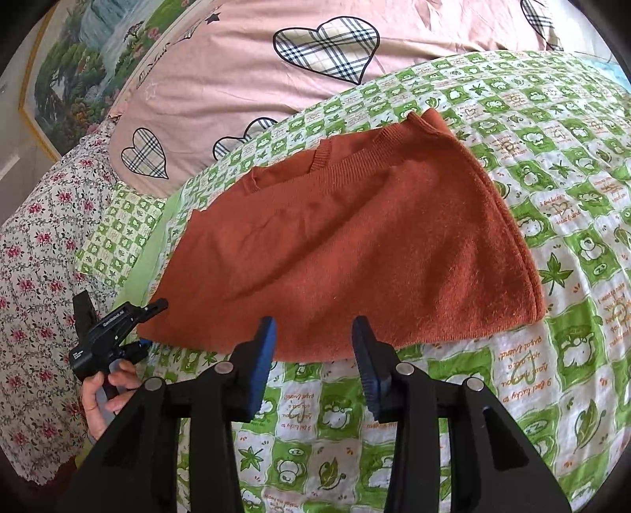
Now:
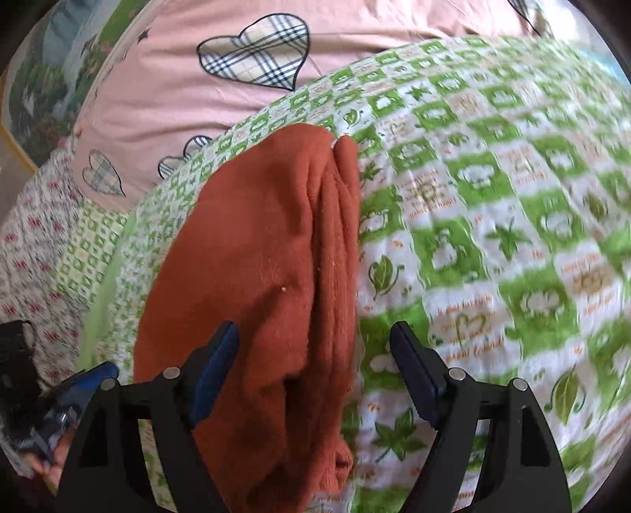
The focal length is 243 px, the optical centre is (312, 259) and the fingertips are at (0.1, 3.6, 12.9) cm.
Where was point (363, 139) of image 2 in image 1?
[445, 117]
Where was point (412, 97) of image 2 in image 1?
[475, 92]
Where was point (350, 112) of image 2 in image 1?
[430, 99]
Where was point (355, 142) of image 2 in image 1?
[442, 119]
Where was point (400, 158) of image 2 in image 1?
[481, 128]
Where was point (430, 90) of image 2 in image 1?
[486, 88]
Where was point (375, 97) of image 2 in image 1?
[447, 90]
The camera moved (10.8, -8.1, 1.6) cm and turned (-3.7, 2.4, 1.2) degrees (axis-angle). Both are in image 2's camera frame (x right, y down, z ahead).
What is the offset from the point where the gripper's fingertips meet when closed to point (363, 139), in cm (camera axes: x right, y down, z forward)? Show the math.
In image 1: (445, 117)
Lens distortion: too large to triangulate
Depth ≈ 21.4 cm
Right of the camera ≈ 4.9 cm
Down from the camera ≈ -11.9 cm
From the fingertips = (right, down, depth) - fingertips = (4.9, -11.9, 21.4) - (0.1, 3.6, 12.9) = (4.8, -15.5, 8.5) cm
Between the fingers? no
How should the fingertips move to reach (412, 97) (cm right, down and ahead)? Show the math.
In image 1: (475, 92)
Lens distortion: too large to triangulate
Depth ≈ 19.8 cm
Right of the camera ≈ 10.5 cm
Down from the camera ≈ -17.2 cm
From the fingertips = (right, down, depth) - fingertips = (10.5, -17.2, 19.8) - (0.1, 3.6, 12.9) = (10.4, -20.8, 6.9) cm
Between the fingers? no
